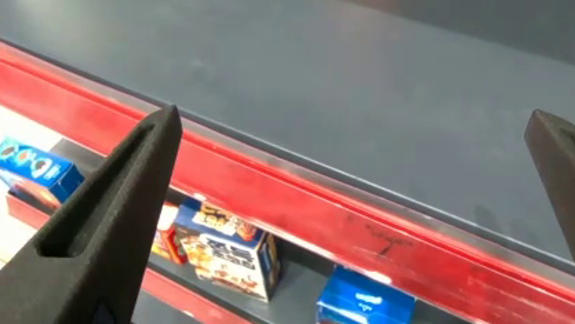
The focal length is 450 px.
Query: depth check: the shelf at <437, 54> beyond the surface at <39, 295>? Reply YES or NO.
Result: YES
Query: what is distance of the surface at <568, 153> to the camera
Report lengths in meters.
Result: Roughly 0.098 meters.
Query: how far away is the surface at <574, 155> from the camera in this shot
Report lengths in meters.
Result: 0.098 meters or so.
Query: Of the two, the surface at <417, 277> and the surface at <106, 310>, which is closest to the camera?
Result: The surface at <106, 310> is closer to the camera.
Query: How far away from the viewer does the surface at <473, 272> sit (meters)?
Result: Around 0.237 meters.
